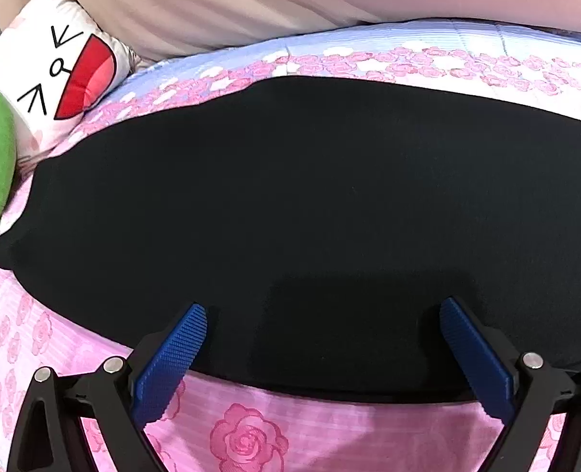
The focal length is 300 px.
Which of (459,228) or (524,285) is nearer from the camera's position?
(524,285)

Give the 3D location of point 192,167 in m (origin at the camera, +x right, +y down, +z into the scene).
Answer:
(-0.071, -0.048, 0.201)

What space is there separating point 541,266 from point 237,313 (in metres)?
0.150

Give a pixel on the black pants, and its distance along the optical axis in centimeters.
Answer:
(313, 216), 15.5 centimeters

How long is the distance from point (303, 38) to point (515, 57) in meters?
0.312

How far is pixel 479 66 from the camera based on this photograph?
0.239 meters

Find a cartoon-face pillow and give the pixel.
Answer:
[63, 76]

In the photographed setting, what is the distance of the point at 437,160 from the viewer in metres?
0.154

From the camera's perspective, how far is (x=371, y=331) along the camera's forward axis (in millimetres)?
116

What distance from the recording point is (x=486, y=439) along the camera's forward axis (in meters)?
0.077

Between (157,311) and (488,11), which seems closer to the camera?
(157,311)

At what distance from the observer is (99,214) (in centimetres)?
20.5

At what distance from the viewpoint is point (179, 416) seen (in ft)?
0.378

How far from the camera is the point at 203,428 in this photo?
11.0 centimetres

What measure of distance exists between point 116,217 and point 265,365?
0.521 ft

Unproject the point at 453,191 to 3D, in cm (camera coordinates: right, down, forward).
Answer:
(8.7, -2.3, 14.1)

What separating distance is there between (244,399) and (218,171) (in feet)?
0.459

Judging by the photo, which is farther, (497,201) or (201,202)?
(201,202)

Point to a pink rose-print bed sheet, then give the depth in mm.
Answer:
(245,436), 105 mm

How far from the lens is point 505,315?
3.95 inches
